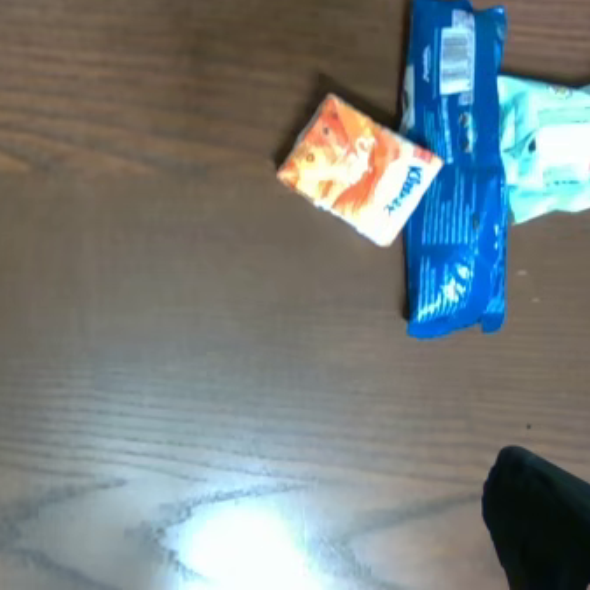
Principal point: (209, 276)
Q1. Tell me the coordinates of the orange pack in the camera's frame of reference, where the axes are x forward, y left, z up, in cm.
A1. (30.4, -7.7, 5.8)

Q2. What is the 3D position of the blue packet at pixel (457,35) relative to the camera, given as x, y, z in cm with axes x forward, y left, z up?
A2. (29.8, -13.0, 12.7)

